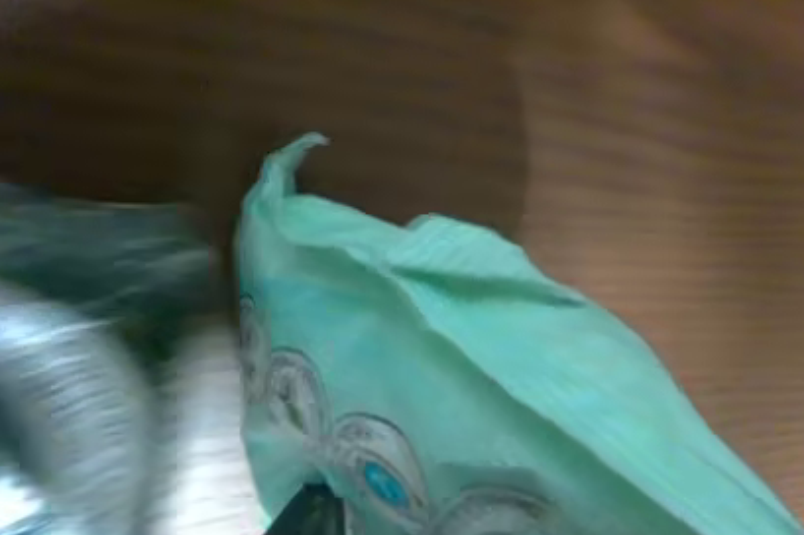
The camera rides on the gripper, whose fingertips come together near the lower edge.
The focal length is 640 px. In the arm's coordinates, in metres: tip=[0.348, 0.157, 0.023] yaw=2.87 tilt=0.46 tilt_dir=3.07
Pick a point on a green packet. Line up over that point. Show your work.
Green packet: pixel (449, 384)
Spot straight below the gripper: (347, 411)
Gap right in the picture ≈ -0.002 m
Gap up in the picture ≈ 0.029 m
Picture right, in the arm's axes = (cos(yaw), sin(yaw)) = (cos(2.87), sin(2.87)) = (-0.963, 0.268)
Picture up, in the arm's axes = (-sin(yaw), cos(yaw)) = (-0.268, -0.963)
Move = gap right × picture right + gap up × picture up = -0.002 × (-0.963, 0.268) + 0.029 × (-0.268, -0.963) = (-0.006, -0.028) m
Target = tip + move = (0.348, 0.157) + (-0.006, -0.028) = (0.342, 0.129) m
Distance to move = √((-0.006)² + (-0.028)²) = 0.029 m
Lined up before moving (within 0.02 m)? 0.029 ≥ 0.02, so no
